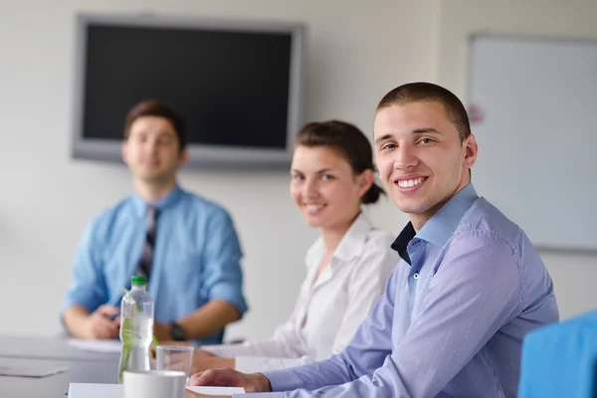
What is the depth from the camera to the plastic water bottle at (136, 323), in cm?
279.4
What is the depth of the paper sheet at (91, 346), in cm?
324.6
